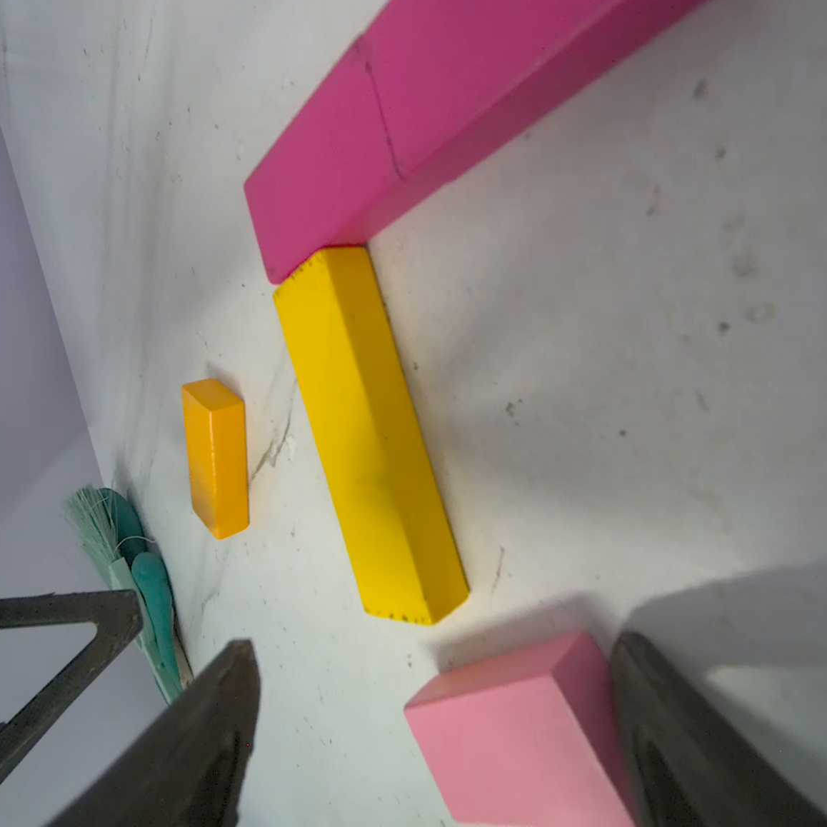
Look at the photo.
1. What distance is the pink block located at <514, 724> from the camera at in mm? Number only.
103
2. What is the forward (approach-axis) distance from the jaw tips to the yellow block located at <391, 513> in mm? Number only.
33
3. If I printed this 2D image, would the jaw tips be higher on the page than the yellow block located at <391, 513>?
no
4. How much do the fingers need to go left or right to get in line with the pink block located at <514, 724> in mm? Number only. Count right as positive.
17
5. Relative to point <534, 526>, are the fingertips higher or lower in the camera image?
lower
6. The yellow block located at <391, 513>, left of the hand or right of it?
left
